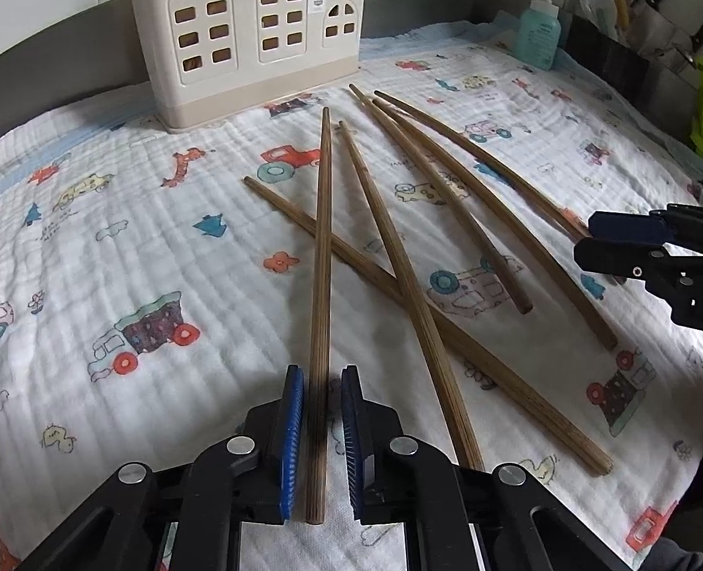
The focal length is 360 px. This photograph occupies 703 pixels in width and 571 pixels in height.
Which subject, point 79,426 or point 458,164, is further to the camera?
point 458,164

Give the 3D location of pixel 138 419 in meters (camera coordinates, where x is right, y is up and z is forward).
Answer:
(-0.080, -0.051, 0.110)

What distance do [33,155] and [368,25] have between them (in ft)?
1.41

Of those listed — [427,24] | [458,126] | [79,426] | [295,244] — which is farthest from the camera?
[427,24]

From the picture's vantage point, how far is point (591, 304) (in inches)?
5.95

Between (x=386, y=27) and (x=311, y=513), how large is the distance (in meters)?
0.54

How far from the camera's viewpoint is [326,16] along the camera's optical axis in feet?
0.75

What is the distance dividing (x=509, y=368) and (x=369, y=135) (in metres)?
0.17

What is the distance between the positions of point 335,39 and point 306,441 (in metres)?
0.30

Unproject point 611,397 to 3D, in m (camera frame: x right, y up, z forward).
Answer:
(0.123, -0.052, 0.128)

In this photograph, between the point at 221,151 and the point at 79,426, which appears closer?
the point at 79,426

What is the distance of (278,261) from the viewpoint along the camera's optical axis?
0.523 ft

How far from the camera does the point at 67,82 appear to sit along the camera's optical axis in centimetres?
21.2

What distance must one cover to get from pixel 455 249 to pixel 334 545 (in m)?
0.14

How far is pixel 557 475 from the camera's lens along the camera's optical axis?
0.355 ft

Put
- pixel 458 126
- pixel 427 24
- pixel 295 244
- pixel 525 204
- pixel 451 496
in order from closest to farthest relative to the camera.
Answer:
pixel 451 496
pixel 295 244
pixel 525 204
pixel 458 126
pixel 427 24

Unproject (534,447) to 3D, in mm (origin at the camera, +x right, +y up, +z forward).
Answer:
(73, -63, 115)

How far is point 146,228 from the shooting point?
16.6cm

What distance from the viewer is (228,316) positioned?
141 millimetres

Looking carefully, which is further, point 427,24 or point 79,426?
point 427,24

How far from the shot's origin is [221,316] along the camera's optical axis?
140 millimetres

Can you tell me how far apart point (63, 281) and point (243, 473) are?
152 millimetres

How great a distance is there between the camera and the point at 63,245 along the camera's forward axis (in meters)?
0.15
